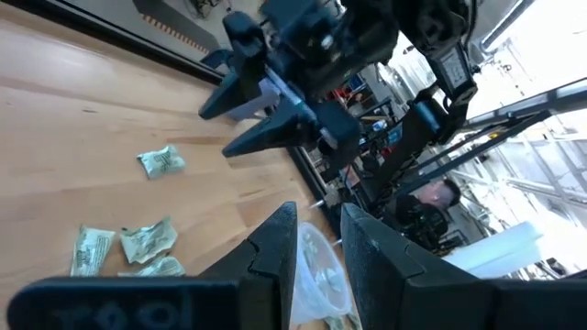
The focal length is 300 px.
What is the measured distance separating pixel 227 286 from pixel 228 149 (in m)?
0.236

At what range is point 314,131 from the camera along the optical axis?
25.5 centimetres

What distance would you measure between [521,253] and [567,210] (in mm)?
792

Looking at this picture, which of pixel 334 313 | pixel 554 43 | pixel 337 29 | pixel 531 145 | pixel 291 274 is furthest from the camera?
pixel 531 145

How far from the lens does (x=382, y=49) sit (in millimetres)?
285

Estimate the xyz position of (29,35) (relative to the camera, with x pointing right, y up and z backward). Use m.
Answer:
(-0.236, 0.118, -0.263)

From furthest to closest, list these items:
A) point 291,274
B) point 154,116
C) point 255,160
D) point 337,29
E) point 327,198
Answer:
point 327,198
point 255,160
point 154,116
point 337,29
point 291,274

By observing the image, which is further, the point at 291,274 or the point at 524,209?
the point at 524,209

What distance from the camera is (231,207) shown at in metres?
0.399

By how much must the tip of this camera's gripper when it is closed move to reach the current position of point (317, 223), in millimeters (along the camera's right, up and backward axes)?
(41, -106, -564)

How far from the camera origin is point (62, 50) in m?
0.286

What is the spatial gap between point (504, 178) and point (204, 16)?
4628mm

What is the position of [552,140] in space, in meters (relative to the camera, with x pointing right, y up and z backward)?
(2.890, 0.307, -3.302)

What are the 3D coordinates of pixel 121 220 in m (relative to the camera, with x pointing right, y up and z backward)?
(-0.144, -0.043, -0.244)

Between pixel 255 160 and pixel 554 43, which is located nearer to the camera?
pixel 255 160

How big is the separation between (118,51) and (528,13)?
3.728 metres

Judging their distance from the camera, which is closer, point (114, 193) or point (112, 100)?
point (114, 193)

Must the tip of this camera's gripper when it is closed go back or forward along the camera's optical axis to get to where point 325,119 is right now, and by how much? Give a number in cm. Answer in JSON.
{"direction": "forward", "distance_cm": 12.9}

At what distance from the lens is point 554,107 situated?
1926mm

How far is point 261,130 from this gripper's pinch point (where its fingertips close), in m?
0.163

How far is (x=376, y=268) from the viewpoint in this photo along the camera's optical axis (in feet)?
0.249

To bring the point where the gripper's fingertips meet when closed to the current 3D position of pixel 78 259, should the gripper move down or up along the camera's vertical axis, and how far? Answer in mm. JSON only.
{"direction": "down", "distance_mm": 42}

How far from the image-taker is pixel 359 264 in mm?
89

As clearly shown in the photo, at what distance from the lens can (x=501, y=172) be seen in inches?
165.77

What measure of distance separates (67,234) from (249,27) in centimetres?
22.5

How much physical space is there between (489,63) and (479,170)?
5.145ft

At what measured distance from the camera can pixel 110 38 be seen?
361mm
